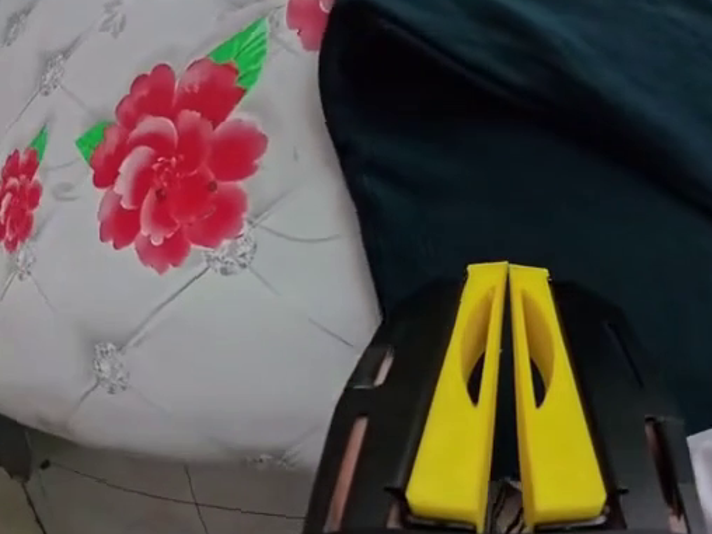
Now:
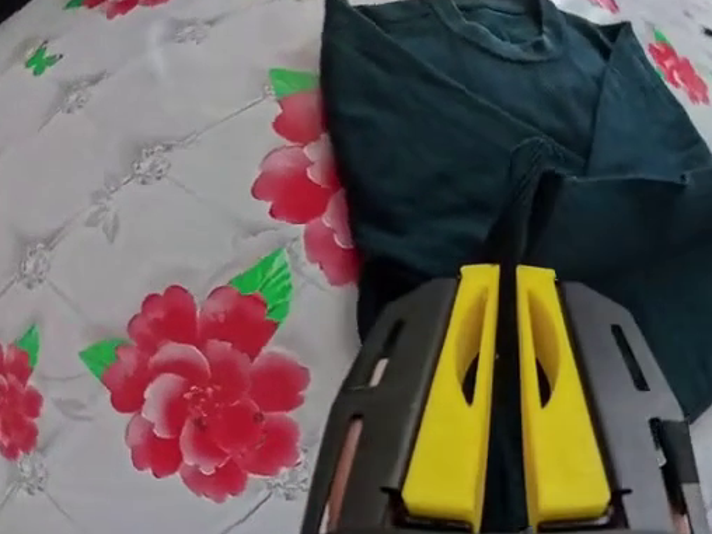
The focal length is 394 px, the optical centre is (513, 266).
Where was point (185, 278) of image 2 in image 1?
[171, 56]
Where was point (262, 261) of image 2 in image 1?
[243, 31]
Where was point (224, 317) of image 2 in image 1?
[198, 88]
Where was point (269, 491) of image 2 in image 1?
[208, 263]
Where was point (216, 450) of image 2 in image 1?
[169, 220]
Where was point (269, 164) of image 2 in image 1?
out of view
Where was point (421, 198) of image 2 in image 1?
out of view
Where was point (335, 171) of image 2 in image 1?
out of view
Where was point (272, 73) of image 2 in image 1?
out of view
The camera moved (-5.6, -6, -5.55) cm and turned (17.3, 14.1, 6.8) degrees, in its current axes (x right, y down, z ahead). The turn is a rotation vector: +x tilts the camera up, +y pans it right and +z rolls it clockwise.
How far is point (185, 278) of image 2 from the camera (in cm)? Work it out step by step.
Match in image 1: (171, 56)
Lens distortion: too large to triangulate
Estimated depth ≈ 18.7 cm
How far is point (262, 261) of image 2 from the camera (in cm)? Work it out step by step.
Match in image 1: (243, 31)
Lens distortion: too large to triangulate
Estimated depth ≈ 21.2 cm
